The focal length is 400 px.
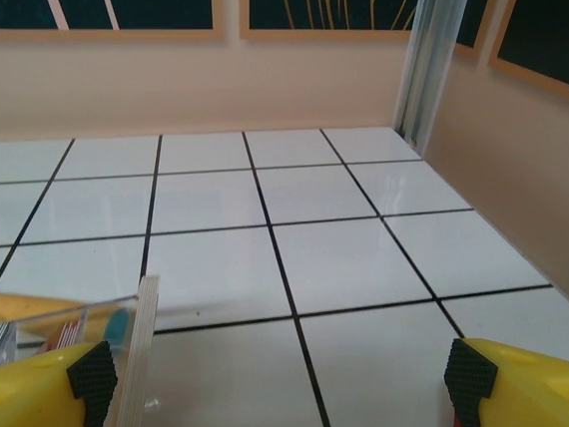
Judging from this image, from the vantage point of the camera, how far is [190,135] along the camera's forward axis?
478mm

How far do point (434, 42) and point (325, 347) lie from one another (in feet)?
1.395

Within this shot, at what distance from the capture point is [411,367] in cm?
22.8

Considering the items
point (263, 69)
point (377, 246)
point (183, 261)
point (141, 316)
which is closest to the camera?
point (141, 316)

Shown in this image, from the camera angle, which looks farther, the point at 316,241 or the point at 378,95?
the point at 378,95

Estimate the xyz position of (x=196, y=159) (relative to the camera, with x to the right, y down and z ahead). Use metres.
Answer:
(-0.096, -0.059, 0.427)

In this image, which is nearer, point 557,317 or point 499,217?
point 557,317

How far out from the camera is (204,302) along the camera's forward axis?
0.852 feet

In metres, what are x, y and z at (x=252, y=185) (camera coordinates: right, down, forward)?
(-0.032, -0.028, 0.389)

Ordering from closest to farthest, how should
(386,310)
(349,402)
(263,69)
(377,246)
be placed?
(349,402), (386,310), (377,246), (263,69)

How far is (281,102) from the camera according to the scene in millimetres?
518

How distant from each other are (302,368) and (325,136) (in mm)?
332

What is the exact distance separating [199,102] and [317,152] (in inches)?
6.53

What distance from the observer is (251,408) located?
202 mm

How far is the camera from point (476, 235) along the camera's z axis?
339 mm

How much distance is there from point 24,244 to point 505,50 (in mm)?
487

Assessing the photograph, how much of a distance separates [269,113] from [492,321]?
0.367 meters

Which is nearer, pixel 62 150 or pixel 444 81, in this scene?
pixel 62 150

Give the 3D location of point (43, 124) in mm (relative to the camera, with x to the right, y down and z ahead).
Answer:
(-291, -108, 465)

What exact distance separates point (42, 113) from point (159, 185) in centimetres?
20.7

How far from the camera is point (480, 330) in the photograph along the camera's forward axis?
25.4 centimetres

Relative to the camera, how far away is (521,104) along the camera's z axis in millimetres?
397

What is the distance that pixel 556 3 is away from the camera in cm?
35.6
